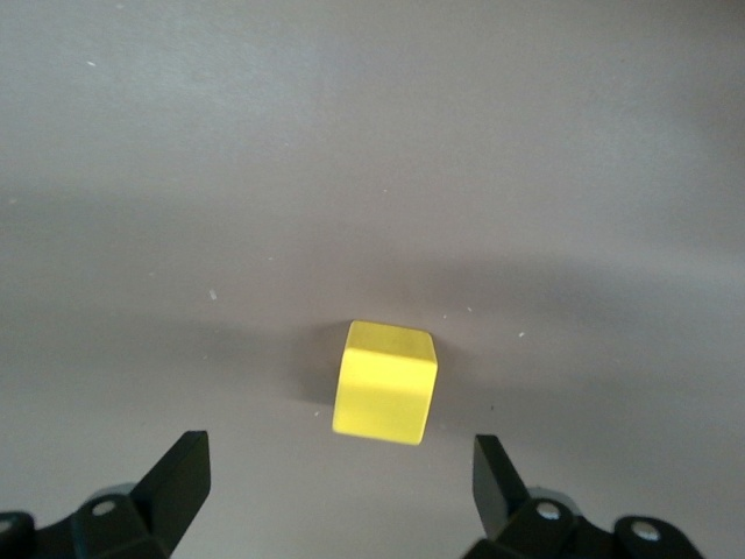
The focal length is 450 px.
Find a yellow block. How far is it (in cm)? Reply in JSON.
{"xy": [389, 361], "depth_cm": 23.5}
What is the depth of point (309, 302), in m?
0.278
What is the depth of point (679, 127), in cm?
24.7
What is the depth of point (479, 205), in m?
0.261
